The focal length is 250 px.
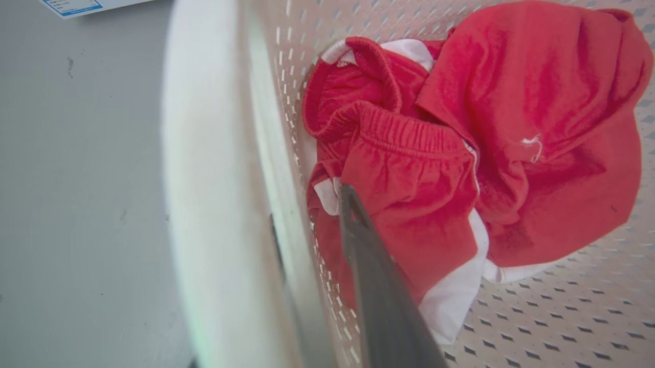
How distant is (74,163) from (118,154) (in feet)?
0.245

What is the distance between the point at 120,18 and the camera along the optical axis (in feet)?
1.424

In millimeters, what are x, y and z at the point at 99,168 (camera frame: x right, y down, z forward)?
(-375, -12, 403)

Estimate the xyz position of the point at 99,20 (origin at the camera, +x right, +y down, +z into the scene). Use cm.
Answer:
(-41.1, -28.2, 43.0)

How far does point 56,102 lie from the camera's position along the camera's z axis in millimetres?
409

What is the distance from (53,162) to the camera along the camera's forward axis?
398 millimetres

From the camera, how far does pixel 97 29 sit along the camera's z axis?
1.404 ft

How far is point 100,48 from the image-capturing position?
1.396ft

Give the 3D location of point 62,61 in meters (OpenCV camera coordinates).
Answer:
(-0.465, -0.203, 0.416)

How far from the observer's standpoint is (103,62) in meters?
0.424

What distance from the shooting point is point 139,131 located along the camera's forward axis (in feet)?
1.374

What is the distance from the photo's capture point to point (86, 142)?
16.05 inches

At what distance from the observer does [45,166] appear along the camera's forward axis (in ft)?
1.296
